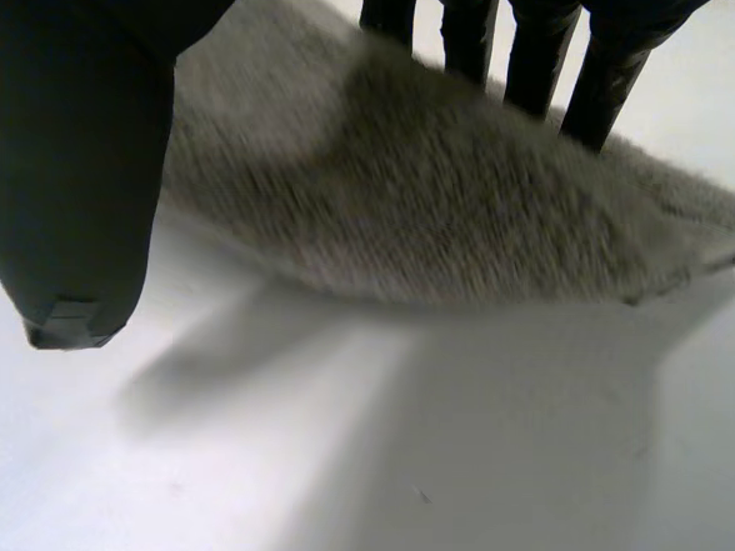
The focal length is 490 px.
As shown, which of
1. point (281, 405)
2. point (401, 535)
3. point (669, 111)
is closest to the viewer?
point (401, 535)

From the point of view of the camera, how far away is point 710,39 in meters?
0.337

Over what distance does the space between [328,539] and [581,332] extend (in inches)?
3.29

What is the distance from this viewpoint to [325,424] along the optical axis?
0.377 ft

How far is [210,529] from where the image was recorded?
3.98 inches

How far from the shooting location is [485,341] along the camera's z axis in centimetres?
13.2

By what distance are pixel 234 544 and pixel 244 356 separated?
4.7 centimetres

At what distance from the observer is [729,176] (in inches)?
7.76

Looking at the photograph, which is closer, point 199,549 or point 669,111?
point 199,549

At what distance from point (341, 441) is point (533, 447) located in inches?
1.69

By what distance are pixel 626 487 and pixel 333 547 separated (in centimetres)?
6.2

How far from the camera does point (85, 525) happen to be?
0.104 meters

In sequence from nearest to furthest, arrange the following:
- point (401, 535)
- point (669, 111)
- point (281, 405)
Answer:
point (401, 535)
point (281, 405)
point (669, 111)

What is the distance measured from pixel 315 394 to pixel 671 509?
0.080 meters

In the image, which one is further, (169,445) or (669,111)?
(669,111)

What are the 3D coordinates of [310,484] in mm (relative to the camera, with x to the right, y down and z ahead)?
(-12, 45, 105)

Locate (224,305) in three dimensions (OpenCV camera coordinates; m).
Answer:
(-0.042, 0.009, 0.146)

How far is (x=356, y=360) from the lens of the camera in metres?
0.129

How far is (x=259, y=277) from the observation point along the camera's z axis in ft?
0.492

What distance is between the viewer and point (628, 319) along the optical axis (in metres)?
0.135

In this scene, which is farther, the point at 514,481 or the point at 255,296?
the point at 255,296

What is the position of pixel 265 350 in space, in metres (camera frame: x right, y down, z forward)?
(-0.027, 0.020, 0.133)

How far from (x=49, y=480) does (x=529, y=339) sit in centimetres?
12.2
